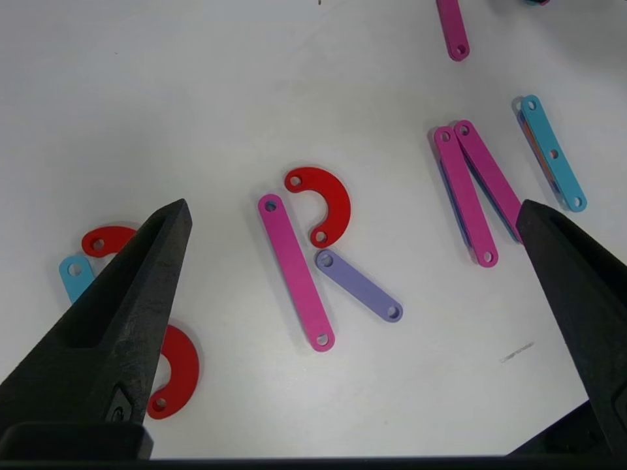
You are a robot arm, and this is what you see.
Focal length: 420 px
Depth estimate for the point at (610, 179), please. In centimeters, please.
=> 40.7 cm
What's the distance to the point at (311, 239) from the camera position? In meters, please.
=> 0.345 m
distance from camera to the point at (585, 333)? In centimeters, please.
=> 9.3 cm
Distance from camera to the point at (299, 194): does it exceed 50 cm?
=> no
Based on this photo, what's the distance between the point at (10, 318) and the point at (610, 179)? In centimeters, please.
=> 53.7 cm
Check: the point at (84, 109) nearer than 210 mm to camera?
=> no
